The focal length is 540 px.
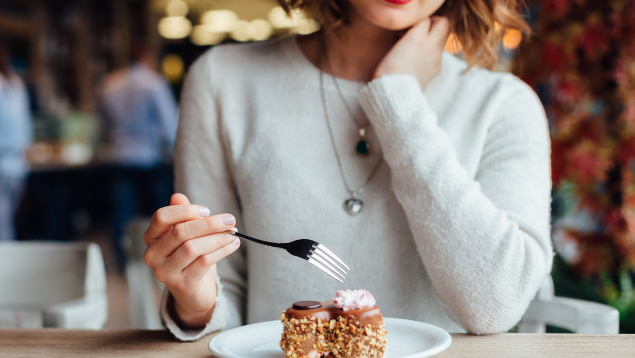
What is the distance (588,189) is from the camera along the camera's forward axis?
2.01 meters

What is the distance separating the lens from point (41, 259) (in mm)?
1155

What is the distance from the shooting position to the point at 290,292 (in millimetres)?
932

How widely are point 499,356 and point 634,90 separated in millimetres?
1630

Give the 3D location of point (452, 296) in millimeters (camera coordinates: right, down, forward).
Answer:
(195, 169, 783)

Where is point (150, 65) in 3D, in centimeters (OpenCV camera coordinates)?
(-133, -90, 432)

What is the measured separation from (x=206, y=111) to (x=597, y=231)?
1.81m

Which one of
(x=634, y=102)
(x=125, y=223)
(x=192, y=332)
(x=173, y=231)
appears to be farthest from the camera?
(x=125, y=223)

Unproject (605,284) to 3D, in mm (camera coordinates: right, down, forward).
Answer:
(1086, 398, 2045)

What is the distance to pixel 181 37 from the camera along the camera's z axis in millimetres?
8859

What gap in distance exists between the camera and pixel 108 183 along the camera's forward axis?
4.47m

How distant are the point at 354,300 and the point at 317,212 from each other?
32cm

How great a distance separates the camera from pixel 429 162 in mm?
787

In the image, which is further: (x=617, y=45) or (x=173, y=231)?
(x=617, y=45)

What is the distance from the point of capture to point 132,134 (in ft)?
13.3

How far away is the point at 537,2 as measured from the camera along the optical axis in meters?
2.14

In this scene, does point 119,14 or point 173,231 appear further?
point 119,14

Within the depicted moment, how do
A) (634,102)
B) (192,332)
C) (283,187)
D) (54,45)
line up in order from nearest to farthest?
(192,332) → (283,187) → (634,102) → (54,45)

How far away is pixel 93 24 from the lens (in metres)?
6.71

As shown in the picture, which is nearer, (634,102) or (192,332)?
(192,332)

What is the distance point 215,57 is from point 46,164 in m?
3.76

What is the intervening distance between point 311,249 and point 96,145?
17.1 ft

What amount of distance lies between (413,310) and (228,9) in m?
8.62
